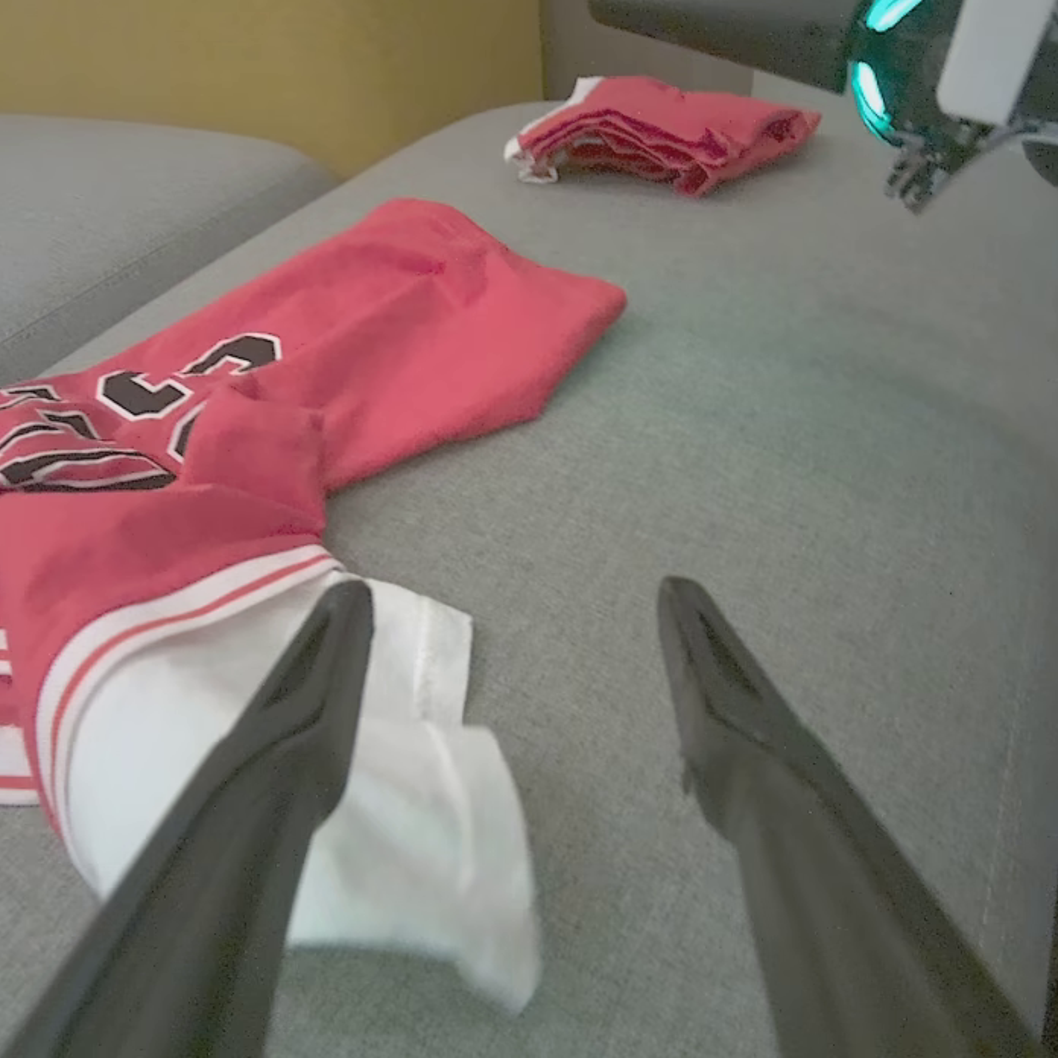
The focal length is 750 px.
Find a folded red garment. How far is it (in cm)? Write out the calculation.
Position in the image: (663, 122)
Edges: (527, 124), (798, 148)
Size in the image = √((798 - 527)² + (148 - 124)²) = 272 px
Physical size ≈ 17.1 cm
Distance from the camera = focal length · physical size / size in the image = 750 · 17.1 / 272 = 47.2 cm
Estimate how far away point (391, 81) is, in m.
0.722
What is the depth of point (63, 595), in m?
0.194
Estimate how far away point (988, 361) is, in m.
0.317
